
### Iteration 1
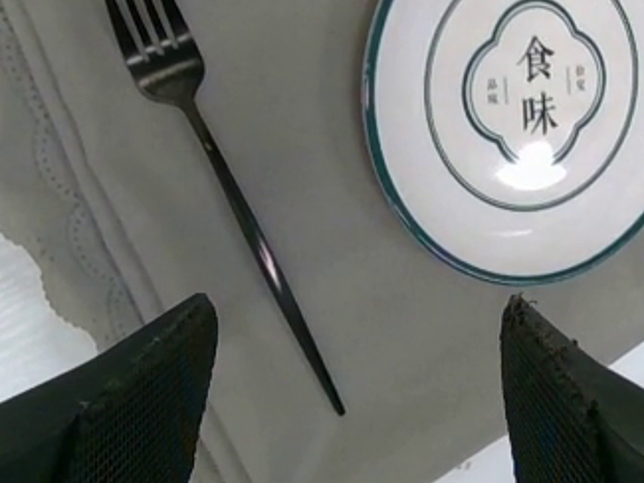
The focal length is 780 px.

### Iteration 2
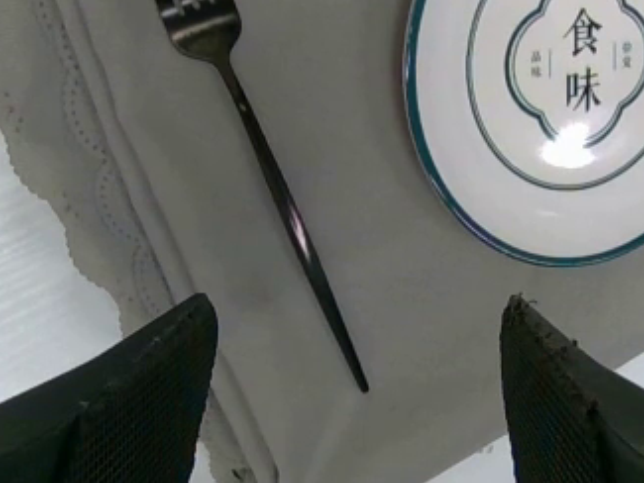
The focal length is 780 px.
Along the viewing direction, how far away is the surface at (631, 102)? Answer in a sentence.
From the lens, the surface at (631, 102) is about 350 mm away.

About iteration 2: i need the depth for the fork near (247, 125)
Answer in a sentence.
From where the picture was taken, the fork near (247, 125) is about 296 mm away.

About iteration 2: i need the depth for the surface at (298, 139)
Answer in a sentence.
Measured from the camera, the surface at (298, 139) is 308 mm away.

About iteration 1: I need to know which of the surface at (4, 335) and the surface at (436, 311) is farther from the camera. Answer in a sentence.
When the surface at (4, 335) and the surface at (436, 311) are compared by camera distance, the farther is the surface at (436, 311).

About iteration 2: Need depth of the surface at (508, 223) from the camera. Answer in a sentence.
From the lens, the surface at (508, 223) is about 336 mm away.

